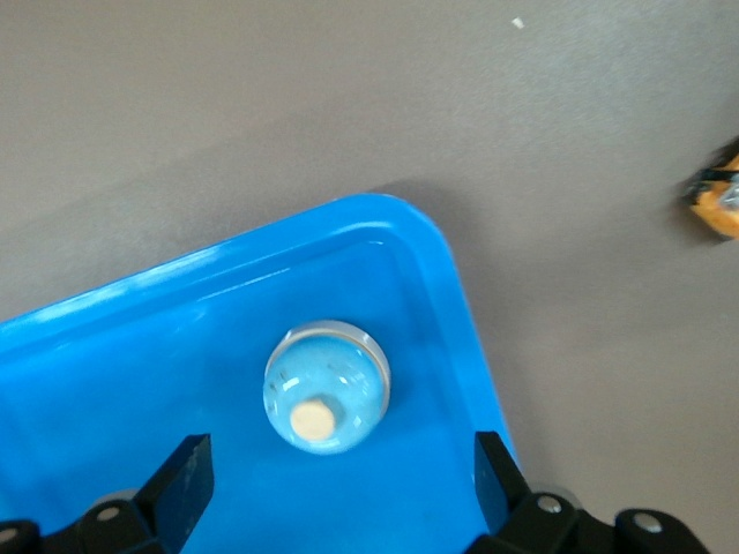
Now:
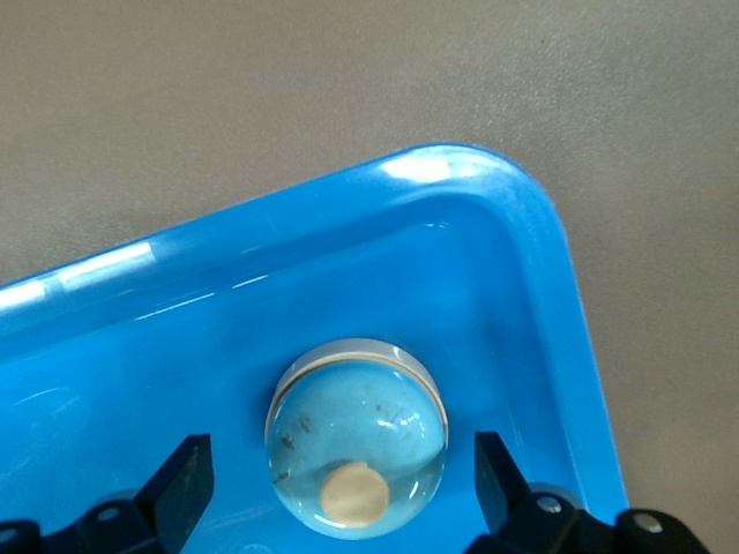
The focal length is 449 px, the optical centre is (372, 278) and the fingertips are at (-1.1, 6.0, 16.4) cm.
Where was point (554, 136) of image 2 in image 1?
[467, 178]
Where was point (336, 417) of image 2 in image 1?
[302, 372]
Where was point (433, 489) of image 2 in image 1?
[373, 423]
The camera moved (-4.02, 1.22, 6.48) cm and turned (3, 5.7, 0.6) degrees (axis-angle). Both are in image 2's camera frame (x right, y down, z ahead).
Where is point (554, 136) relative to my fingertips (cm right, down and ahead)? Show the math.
Match in image 1: (467, 178)
Lens distortion: small
With the camera's turn undone = (467, 178) rotated by (-3, -5.7, -0.6) degrees = (420, 203)
Parallax in x = 420 − 554 = -134 px
Pixels from centre = 420 − 372 = 48 px
Depth = (focal length × move right − pixels from centre × move ahead) ÷ parallax = (449 × (-4.02) − 48 × 6.48) ÷ (-134) = (-1804.98 − 311.04) ÷ (-134) = -2116.02 ÷ (-134) = 15.8 cm
Right of the camera = (x − centre x) × depth ÷ focal length = (554 − 372) × 15.8 ÷ 449 = 6.4 cm
Down from the camera = (y − centre y) × depth ÷ focal length = (136 − 278) × 15.8 ÷ 449 = -5.0 cm
From the fingertips = (right, down, depth) − fingertips = (6.4, -5.0, 15.8) − (-1.1, 6.0, 16.4) = (7.5, -11.0, -0.6) cm
Between the fingers? no
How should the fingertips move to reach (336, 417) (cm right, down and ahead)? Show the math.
Match in image 1: (302, 372)
Lens distortion: small
With the camera's turn undone = (302, 372) rotated by (-3, -5.7, -0.6) degrees = (255, 400)
Parallax in x = 255 − 336 = -81 px
Pixels from centre = 255 − 372 = -117 px
Depth = (focal length × move right − pixels from centre × move ahead) ÷ parallax = (449 × (-4.02) − (-117) × 6.48) ÷ (-81) = (-1804.98 − (-758.16)) ÷ (-81) = -1046.82 ÷ (-81) = 12.9 cm
Right of the camera = (x − centre x) × depth ÷ focal length = (336 − 372) × 12.9 ÷ 449 = -1.0 cm
Down from the camera = (y − centre y) × depth ÷ focal length = (417 − 278) × 12.9 ÷ 449 = 4.0 cm
From the fingertips = (right, down, depth) − fingertips = (-1.0, 4.0, 12.9) − (-1.1, 6.0, 16.4) = (0.1, -2.0, -3.5) cm
Between the fingers? no
